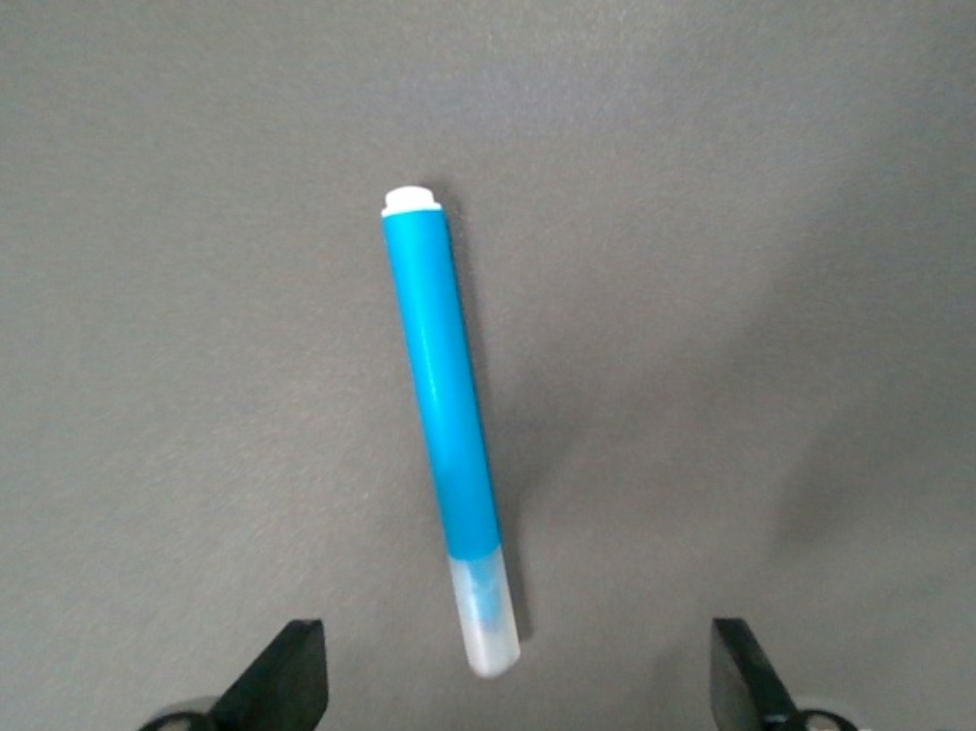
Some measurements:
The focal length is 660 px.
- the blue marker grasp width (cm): 1.5
